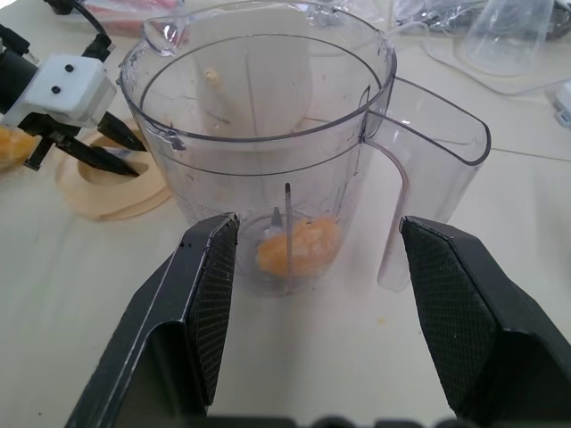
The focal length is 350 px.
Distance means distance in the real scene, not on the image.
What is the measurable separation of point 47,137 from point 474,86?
17.87 inches

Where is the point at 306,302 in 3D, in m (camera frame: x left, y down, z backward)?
(-0.017, 0.063, -0.250)

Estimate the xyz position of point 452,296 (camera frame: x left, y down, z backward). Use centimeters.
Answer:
(-3.4, 1.7, -7.0)

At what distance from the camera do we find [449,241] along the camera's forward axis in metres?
0.075

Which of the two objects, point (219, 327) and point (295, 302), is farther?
point (295, 302)

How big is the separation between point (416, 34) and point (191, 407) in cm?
56.0

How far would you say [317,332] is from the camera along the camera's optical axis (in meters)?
0.236

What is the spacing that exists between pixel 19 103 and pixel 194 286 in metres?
0.279

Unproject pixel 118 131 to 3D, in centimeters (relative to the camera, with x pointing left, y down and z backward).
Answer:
(15.1, -7.6, -32.3)

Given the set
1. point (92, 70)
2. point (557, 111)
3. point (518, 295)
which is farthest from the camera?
point (557, 111)

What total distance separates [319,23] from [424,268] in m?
0.150

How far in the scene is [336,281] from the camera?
25.8 cm

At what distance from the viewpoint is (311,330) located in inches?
9.35

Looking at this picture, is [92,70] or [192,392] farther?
[92,70]

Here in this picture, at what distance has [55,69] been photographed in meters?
0.251

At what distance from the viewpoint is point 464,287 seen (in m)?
0.066

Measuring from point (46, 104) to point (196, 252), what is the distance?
0.799 feet

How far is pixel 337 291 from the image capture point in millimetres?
253

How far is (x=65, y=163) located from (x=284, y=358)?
0.971 ft

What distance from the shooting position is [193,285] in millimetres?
63

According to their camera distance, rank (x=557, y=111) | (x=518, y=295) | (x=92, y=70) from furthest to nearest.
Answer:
(x=557, y=111) → (x=92, y=70) → (x=518, y=295)

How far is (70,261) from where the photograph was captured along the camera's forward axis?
0.291 m

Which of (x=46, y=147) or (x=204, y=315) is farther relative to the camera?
(x=46, y=147)
